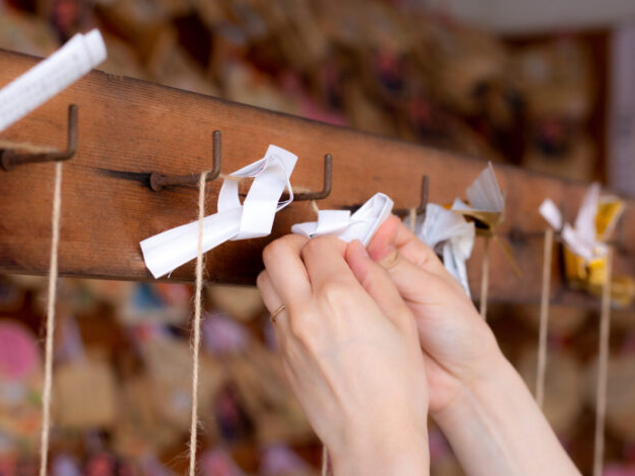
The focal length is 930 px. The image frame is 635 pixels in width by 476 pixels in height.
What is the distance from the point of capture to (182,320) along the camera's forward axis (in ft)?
6.14

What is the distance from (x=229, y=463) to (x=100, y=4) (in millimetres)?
972

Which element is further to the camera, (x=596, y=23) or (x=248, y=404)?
(x=596, y=23)

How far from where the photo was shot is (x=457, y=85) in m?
2.58

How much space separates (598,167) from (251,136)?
7.57 feet

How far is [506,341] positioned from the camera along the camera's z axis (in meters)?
2.69

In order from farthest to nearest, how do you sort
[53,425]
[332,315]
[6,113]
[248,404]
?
[248,404] > [53,425] > [332,315] > [6,113]

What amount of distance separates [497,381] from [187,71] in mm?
1312

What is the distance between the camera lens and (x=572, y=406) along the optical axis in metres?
2.60

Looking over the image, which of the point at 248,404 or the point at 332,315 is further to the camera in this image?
the point at 248,404

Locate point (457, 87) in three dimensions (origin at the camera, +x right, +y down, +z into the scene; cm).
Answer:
(39, -42, 259)

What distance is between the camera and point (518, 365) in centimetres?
266

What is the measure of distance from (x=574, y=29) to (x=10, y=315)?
1911mm

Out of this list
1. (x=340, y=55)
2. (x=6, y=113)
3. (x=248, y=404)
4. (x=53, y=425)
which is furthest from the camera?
(x=340, y=55)

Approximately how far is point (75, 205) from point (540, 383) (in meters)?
0.46

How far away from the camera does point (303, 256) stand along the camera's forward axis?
56 centimetres

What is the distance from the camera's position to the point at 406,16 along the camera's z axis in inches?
99.9

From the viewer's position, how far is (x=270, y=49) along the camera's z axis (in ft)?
7.04

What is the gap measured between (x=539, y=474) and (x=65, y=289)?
110 cm

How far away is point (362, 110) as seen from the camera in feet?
7.78

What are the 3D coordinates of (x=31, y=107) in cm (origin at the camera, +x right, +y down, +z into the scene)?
(-13, -6, 42)

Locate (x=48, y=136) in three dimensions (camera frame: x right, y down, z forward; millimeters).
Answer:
(-145, -54, 500)

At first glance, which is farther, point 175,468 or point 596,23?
point 596,23
